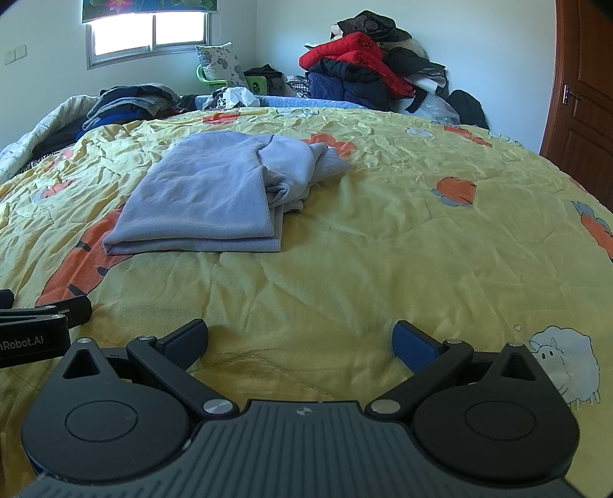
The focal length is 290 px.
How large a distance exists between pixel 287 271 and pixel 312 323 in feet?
0.145

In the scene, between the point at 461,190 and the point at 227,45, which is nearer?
the point at 461,190

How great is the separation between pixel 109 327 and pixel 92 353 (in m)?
0.098

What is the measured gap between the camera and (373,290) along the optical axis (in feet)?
0.562

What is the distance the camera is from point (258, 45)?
228.3 centimetres

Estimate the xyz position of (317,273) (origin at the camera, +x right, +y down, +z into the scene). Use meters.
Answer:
(0.010, 0.011, 0.183)

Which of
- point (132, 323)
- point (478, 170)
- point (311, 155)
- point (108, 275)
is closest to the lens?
point (132, 323)

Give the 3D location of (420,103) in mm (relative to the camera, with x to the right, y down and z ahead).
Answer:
(714, -921, 1440)

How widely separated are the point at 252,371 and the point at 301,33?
9.008 feet

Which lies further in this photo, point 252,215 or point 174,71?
point 174,71

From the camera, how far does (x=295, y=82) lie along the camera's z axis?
4.726 ft

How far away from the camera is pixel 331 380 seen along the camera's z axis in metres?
0.127

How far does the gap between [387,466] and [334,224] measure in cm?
20.1

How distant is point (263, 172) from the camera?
215 millimetres

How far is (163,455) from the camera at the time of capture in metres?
0.039

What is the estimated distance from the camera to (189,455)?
0.040 metres

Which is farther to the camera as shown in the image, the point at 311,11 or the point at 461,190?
the point at 311,11

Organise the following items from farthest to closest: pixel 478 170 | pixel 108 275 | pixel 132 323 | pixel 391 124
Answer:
pixel 391 124 → pixel 478 170 → pixel 108 275 → pixel 132 323

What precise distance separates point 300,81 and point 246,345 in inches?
66.31

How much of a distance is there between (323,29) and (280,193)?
248.3 centimetres

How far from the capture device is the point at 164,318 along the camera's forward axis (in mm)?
153

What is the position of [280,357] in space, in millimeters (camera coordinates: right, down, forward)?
(-11, 51, 136)

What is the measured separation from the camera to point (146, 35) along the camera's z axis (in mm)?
1472
